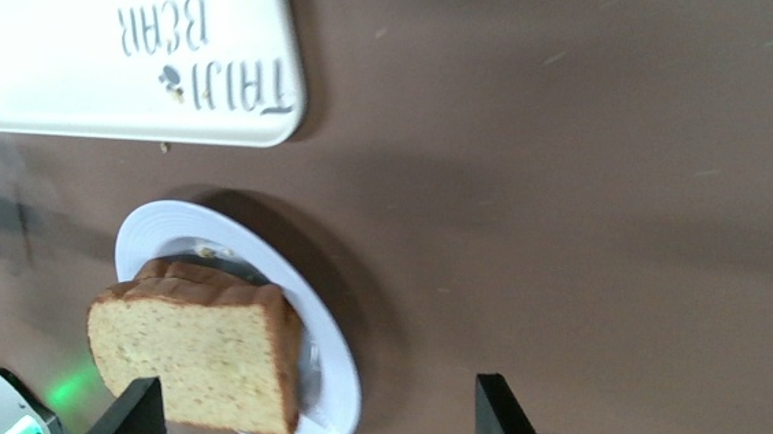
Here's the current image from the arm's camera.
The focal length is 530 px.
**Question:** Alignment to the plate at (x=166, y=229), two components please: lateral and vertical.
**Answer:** Jog 119 mm left and 9 mm up.

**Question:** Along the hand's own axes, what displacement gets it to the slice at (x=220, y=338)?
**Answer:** The gripper should go 73 mm left, 53 mm down and 165 mm forward.

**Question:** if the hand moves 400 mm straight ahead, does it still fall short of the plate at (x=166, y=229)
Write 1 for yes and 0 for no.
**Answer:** 0

